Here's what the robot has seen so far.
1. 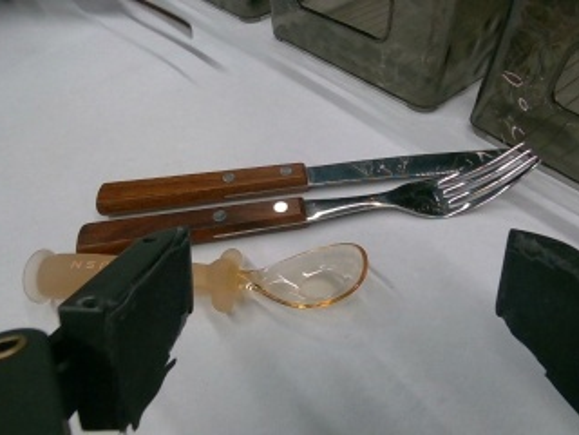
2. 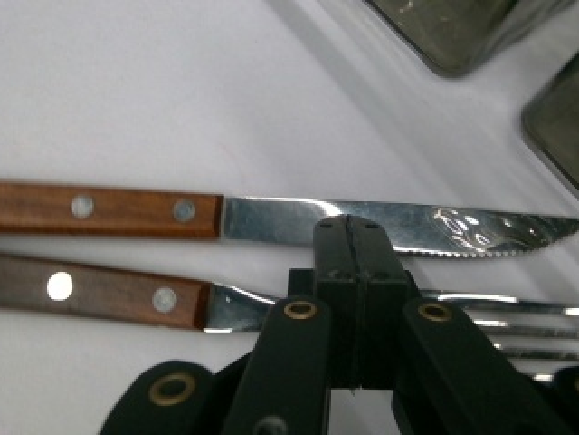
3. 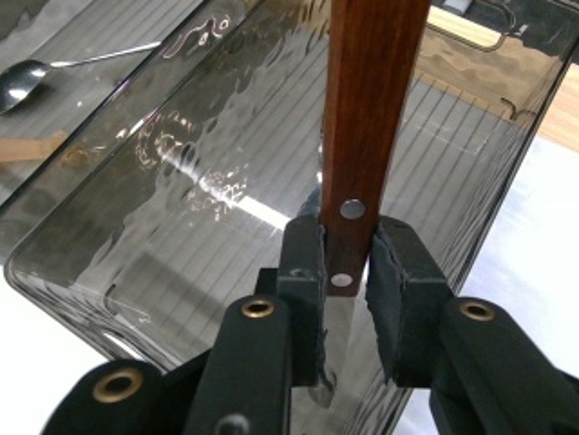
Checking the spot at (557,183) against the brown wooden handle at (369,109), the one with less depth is the brown wooden handle at (369,109).
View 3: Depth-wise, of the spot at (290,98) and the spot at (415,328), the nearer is the spot at (415,328).
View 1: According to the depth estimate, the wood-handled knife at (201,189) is 182 mm from the camera.
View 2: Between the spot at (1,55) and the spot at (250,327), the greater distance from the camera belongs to the spot at (1,55).
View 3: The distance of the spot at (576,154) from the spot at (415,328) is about 238 mm.
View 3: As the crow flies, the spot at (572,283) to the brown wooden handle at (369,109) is 208 mm.
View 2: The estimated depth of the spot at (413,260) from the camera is 110 mm.
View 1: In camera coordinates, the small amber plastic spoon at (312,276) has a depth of 156 mm.
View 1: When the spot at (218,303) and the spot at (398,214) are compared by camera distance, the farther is the spot at (398,214).
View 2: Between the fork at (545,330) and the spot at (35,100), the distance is 168 mm.
